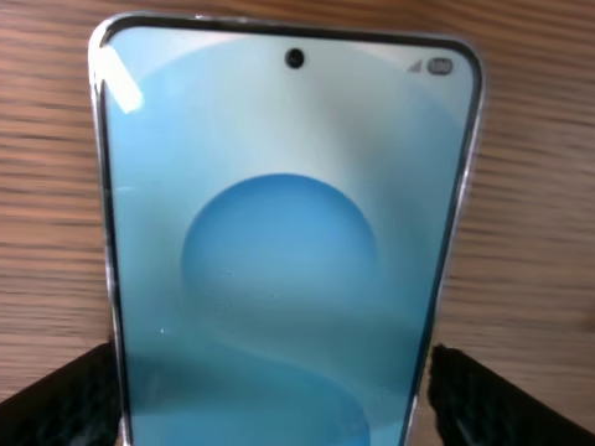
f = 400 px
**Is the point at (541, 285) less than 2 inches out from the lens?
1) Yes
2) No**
2

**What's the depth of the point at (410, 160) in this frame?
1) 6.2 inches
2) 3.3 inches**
2

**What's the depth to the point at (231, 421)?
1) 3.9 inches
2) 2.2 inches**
1

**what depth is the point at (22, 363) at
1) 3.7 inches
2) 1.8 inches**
1

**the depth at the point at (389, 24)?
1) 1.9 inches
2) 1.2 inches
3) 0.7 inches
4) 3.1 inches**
4

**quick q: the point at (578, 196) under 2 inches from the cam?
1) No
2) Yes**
1

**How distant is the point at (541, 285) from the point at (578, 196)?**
0.9 inches

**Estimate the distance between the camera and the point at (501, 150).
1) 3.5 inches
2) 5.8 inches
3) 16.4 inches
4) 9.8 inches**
1

